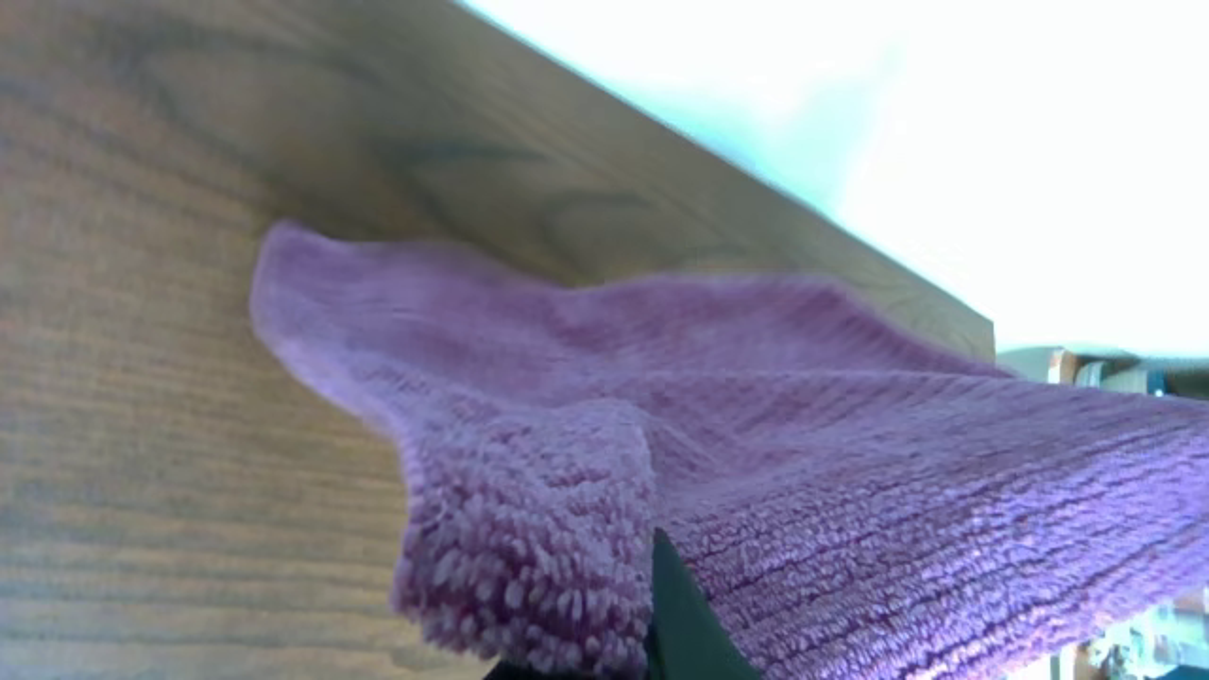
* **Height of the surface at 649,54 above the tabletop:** 3 cm.
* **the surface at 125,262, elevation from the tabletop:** 0 cm.
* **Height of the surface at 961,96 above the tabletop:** 15 cm.
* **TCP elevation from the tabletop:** 22 cm.
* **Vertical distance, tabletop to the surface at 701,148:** 0 cm.
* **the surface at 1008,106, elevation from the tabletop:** 16 cm.
